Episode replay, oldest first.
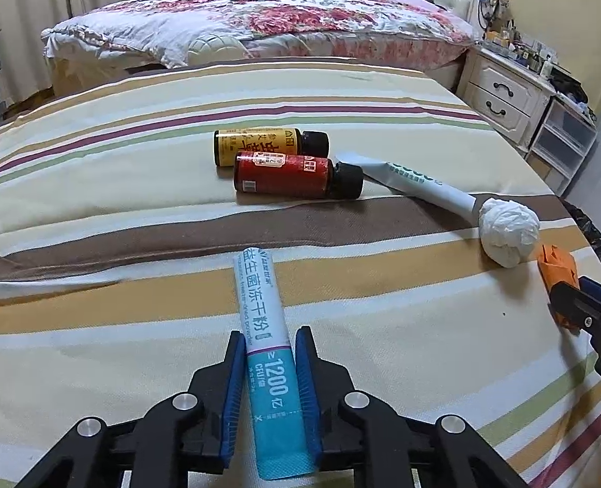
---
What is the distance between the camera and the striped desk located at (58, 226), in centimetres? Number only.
15.2

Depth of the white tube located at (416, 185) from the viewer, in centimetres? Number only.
18.3

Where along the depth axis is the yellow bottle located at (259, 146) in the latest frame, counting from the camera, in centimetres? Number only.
18.4

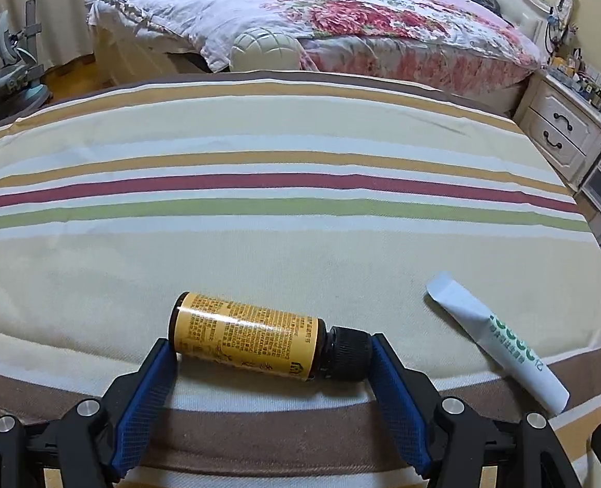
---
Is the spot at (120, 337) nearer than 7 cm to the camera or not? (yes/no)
No.

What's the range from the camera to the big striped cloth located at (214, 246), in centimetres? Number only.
14.4

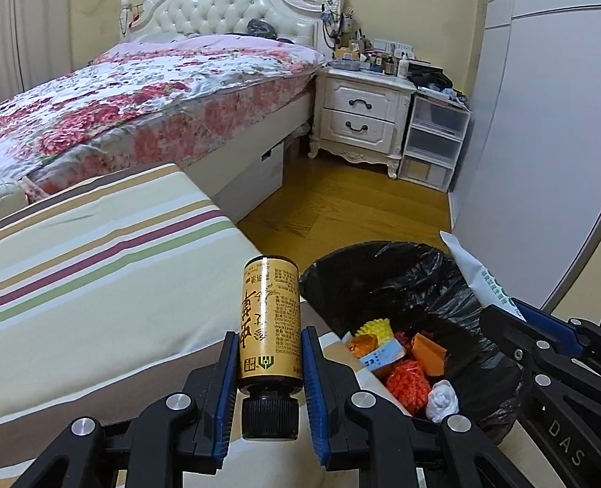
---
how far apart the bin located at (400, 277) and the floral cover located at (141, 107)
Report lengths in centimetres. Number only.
66.8

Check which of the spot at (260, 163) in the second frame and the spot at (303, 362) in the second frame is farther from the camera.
spot at (260, 163) in the second frame

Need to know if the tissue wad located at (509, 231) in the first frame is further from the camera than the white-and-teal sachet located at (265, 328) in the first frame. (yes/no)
Yes.

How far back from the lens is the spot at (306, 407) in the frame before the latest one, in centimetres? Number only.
10.7

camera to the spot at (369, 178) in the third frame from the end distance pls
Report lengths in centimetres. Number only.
20.2

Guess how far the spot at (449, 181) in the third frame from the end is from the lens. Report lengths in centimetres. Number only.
21.0

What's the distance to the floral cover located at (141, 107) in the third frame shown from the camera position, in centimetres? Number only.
63.7

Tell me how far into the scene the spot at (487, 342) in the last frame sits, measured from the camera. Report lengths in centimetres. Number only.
30.7

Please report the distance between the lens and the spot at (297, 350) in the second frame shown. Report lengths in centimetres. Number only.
10.1

